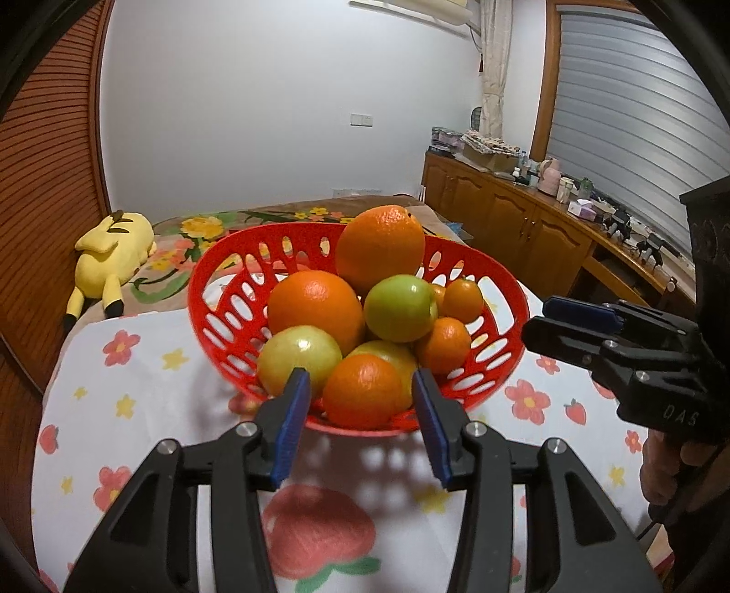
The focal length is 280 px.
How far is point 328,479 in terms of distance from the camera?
17.2cm

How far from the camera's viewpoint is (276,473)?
0.068m

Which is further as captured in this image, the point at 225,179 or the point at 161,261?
the point at 225,179

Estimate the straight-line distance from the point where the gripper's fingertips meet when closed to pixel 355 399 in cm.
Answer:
1.8

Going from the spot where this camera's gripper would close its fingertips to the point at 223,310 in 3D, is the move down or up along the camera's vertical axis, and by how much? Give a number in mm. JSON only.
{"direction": "up", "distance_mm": 29}

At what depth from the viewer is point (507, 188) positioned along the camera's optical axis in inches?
55.80

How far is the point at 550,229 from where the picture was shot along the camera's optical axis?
119.6 cm

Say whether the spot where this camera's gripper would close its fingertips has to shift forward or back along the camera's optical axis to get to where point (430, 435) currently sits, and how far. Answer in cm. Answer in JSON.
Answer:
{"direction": "back", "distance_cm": 4.6}

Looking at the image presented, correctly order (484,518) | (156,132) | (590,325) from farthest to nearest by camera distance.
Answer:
1. (156,132)
2. (590,325)
3. (484,518)

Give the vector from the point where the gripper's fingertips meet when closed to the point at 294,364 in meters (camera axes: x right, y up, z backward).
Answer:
(-0.039, -0.001, -0.029)

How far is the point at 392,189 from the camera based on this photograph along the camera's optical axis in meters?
2.241

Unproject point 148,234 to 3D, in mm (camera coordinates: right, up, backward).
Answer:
(-792, 256, -798)

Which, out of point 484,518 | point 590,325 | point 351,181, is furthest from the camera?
point 351,181

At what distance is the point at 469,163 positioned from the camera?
166.1 centimetres

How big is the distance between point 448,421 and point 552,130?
2.220 metres

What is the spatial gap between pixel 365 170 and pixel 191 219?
142.3 centimetres

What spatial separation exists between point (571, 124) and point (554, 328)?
208.5cm

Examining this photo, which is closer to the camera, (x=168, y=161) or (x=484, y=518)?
(x=484, y=518)

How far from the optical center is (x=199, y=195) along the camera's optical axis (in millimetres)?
1679

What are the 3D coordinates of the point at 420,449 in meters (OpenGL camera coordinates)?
(0.047, -0.117, -0.198)

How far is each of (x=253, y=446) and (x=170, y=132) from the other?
211.6 centimetres

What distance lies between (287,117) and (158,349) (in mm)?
1908

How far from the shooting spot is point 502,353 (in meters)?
0.174

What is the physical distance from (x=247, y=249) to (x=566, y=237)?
4.794 ft

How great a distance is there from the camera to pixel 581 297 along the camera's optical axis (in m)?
1.256

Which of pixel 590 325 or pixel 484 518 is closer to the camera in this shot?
pixel 484 518

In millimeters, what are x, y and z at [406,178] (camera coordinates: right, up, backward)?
(385, 1062, -2211)
